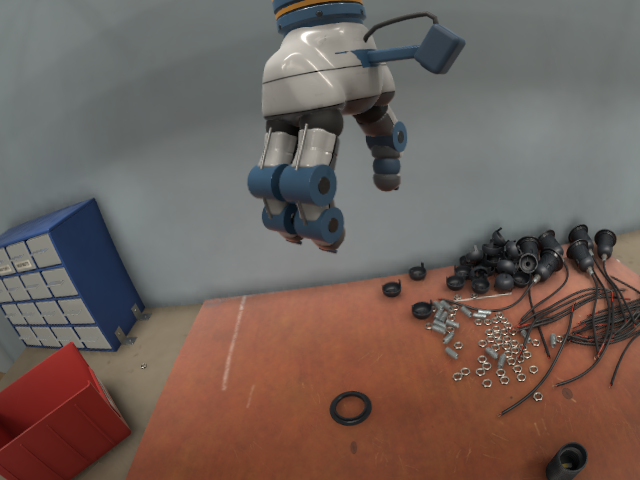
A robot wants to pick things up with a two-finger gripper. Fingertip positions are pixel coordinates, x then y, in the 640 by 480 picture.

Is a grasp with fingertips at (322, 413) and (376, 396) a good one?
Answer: Yes

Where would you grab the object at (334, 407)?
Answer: [[325, 412], [375, 401]]

